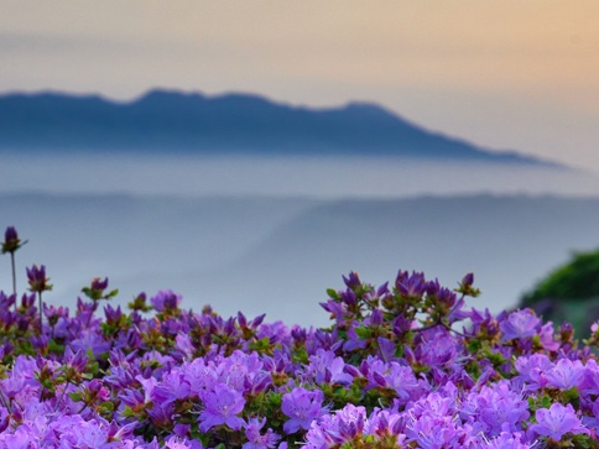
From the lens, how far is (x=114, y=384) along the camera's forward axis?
3.89 m

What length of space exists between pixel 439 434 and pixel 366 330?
3.05 ft

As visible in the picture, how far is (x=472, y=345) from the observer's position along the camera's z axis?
163 inches

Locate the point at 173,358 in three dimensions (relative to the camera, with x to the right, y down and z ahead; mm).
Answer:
(-423, 452, 4196)

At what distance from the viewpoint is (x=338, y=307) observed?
412 cm

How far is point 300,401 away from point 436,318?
76cm

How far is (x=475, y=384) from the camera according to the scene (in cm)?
371

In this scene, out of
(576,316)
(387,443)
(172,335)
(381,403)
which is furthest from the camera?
(576,316)

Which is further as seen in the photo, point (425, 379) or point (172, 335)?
point (172, 335)

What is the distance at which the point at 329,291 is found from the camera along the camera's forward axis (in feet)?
13.5

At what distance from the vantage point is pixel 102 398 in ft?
12.2

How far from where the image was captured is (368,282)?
4122 millimetres

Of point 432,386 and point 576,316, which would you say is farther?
point 576,316

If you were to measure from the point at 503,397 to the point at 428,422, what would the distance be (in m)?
0.41

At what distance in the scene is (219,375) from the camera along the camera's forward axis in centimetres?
354

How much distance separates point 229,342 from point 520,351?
0.99 meters

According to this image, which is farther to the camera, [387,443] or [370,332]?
[370,332]

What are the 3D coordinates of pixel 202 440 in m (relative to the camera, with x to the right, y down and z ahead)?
(-0.27, 0.61, 3.52)

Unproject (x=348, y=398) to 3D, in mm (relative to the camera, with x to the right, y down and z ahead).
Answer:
(146, 519, 3655)

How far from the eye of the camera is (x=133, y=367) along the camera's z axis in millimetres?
4024

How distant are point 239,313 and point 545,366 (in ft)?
3.66

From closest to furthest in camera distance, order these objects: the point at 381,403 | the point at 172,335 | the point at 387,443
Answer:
1. the point at 387,443
2. the point at 381,403
3. the point at 172,335

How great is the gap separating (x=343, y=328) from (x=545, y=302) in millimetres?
16635
